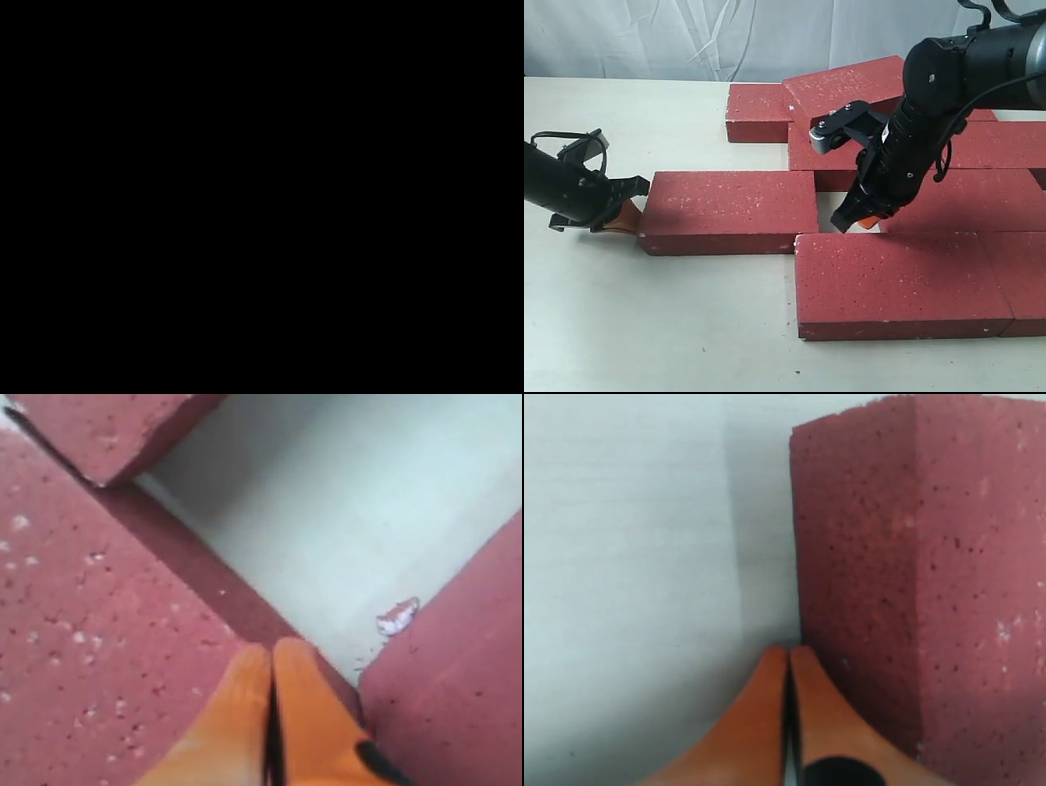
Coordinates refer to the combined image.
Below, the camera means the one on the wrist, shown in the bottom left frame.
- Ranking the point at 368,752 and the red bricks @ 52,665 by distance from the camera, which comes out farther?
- The red bricks @ 52,665.
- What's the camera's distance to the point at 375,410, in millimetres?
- 181 mm.
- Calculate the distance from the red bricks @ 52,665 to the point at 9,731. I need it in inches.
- 0.8 in.
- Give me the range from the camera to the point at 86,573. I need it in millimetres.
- 147 mm.
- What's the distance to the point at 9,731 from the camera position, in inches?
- 6.2 in.
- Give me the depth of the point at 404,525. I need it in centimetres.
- 18.9 cm.
